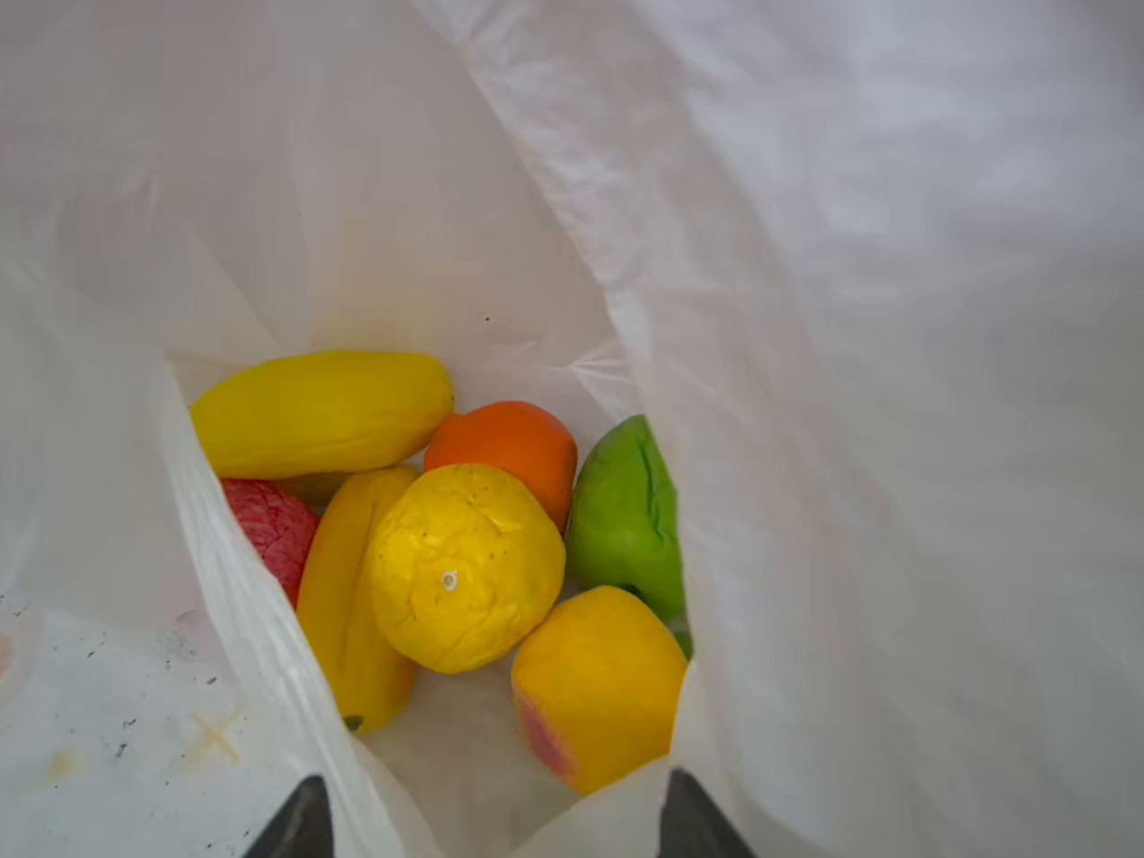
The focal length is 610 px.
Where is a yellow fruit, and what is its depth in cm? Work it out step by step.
Position in the image: (467, 557)
Edge pixels: (388, 640), (533, 496)
Size in the image = √((533 - 388)² + (640 - 496)²) = 204 px
Real size ≈ 6.9 cm
Depth = focal length · real size / size in the image = 610 · 6.9 / 204 = 20.6 cm
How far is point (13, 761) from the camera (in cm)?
26.4
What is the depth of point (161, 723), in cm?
26.8
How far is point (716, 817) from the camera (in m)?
0.079
